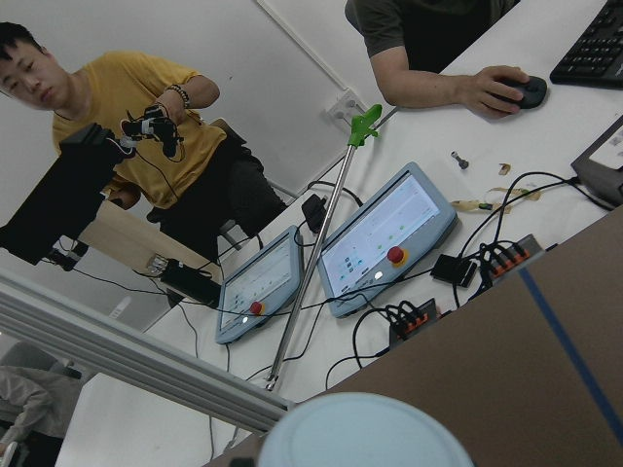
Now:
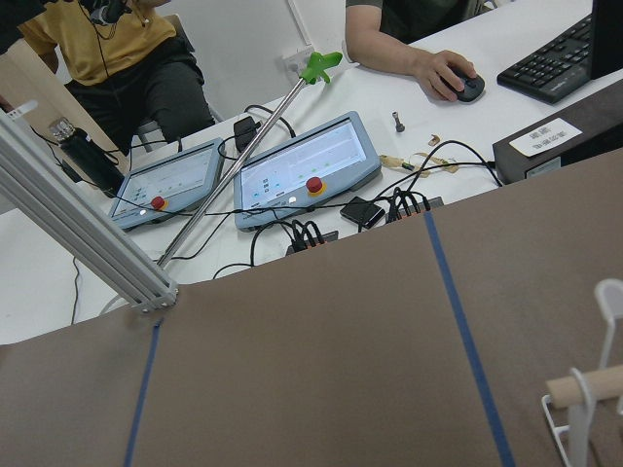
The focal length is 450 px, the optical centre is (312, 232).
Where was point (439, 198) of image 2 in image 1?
[531, 236]
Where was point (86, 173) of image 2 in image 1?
[187, 294]
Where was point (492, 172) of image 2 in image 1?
[580, 189]
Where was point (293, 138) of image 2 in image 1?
[361, 207]
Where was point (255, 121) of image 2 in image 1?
[320, 197]
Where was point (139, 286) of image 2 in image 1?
[261, 419]
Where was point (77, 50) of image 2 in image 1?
[149, 180]
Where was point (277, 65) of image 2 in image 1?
[323, 119]
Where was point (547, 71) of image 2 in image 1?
[604, 54]
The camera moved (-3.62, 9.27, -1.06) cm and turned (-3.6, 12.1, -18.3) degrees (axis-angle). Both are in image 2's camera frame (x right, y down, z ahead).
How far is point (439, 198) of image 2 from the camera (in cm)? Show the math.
Match in image 1: (531, 236)
Lens distortion: small
With the camera's turn undone = (531, 236) rotated by (3.6, -12.1, 18.3) degrees = (417, 258)
Disparity in y = 258 − 198 = 60 px
Pixels from centre = 258 − 232 = 26 px
Depth = (focal length × move down − pixels from centre × move ahead) ÷ disparity = (450 × 9.27 − 26 × (-1.06)) ÷ 60 = (4171.5 − (-27.56)) ÷ 60 = 4199.06 ÷ 60 = 70.0 cm
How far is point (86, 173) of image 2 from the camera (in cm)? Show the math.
Match in image 1: (187, 294)
Lens distortion: small
With the camera's turn undone = (187, 294) rotated by (3.6, -12.1, 18.3) degrees = (69, 208)
Disparity in y = 208 − 173 = 35 px
Pixels from centre = 208 − 232 = -24 px
Depth = (focal length × move down − pixels from centre × move ahead) ÷ disparity = (450 × 9.27 − (-24) × (-1.06)) ÷ 35 = (4171.5 − 25.44) ÷ 35 = 4146.06 ÷ 35 = 118.5 cm
